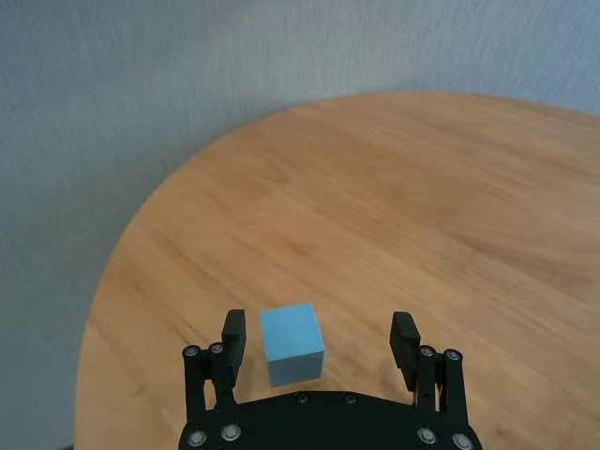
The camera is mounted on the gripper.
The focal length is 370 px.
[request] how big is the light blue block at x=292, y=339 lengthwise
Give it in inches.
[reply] 1.6in
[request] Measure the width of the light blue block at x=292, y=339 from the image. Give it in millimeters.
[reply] 30mm
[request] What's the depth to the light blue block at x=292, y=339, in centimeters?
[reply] 18.9cm
